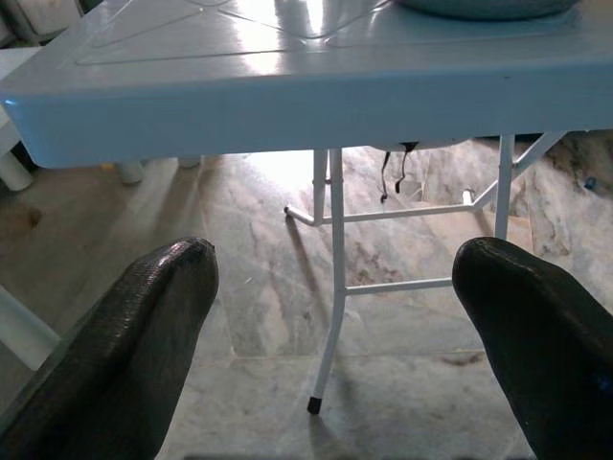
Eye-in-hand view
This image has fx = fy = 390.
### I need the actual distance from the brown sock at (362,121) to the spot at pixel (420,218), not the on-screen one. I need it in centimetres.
I don't see any brown sock in this image.

### So how far away from us is the spot at pixel (415,305) in this picture? I need it in centimetres.
96.4 cm.

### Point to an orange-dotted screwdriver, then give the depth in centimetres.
I don't see any orange-dotted screwdriver in this image.

### Does this frame include the table legs? Answer yes or no.
Yes.

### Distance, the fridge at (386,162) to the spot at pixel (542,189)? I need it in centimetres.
I'd need a view that shows the fridge, and this one doesn't.

